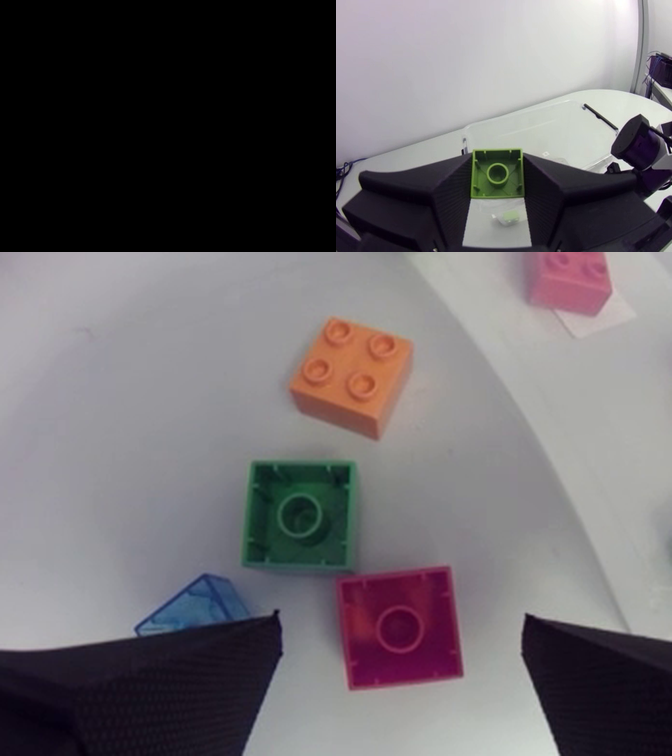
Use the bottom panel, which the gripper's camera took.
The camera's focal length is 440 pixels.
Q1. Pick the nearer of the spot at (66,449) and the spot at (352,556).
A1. the spot at (352,556)

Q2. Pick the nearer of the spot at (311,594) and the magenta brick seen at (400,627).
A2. the magenta brick seen at (400,627)

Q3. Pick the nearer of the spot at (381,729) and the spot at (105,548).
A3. the spot at (381,729)

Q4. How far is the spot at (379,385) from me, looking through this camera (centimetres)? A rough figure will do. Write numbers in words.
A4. thirteen centimetres

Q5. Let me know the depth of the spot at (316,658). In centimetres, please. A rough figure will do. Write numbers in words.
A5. fourteen centimetres

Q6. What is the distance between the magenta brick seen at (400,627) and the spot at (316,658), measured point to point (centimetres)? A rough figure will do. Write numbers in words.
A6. three centimetres

